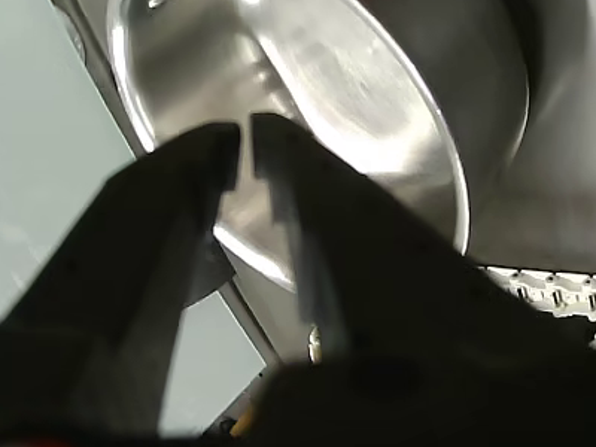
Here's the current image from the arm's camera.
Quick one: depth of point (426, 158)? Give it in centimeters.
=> 36.3 centimeters
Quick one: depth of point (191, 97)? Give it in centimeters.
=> 37.5 centimeters
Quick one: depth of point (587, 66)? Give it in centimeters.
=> 26.8 centimeters
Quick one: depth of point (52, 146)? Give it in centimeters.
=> 52.9 centimeters
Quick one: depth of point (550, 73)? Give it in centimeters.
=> 28.4 centimeters
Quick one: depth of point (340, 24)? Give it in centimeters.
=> 34.6 centimeters
